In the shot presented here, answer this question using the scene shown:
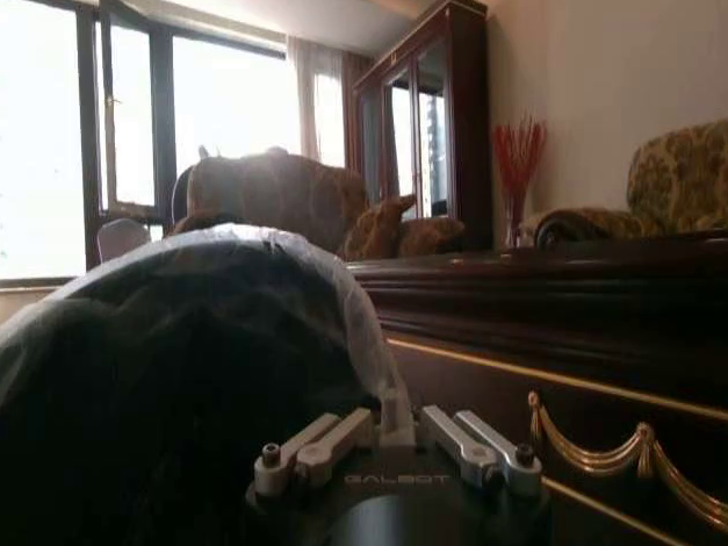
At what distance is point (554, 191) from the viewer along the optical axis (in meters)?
2.636

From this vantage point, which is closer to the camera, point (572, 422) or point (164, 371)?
point (164, 371)

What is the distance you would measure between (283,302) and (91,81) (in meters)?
4.045

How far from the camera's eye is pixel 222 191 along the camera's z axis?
1.802 meters

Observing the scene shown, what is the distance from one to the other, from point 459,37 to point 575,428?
3001mm

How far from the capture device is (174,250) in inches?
9.11

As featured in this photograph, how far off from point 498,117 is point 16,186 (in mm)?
3864

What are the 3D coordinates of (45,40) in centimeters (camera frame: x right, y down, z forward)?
(-263.0, -144.2, 312.7)

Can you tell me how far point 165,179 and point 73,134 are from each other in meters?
0.732

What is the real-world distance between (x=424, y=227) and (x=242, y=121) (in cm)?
290.8

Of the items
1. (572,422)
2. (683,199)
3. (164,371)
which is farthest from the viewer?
(683,199)

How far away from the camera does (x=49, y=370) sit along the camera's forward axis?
19.2 centimetres

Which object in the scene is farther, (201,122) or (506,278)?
(201,122)

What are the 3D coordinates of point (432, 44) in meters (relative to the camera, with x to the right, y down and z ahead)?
(0.558, -1.398, 3.089)

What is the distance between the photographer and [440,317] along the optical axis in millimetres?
584

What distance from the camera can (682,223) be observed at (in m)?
1.680

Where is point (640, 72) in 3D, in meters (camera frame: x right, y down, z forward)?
(1.596, -0.868, 2.174)

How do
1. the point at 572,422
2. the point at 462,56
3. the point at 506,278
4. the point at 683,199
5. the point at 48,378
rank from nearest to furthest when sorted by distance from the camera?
the point at 48,378 → the point at 572,422 → the point at 506,278 → the point at 683,199 → the point at 462,56

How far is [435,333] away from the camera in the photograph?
59.5 centimetres

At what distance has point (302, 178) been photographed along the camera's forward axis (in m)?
2.037

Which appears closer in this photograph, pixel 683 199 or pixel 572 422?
pixel 572 422

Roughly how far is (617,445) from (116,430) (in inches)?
16.84

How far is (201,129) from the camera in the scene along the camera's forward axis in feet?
12.282
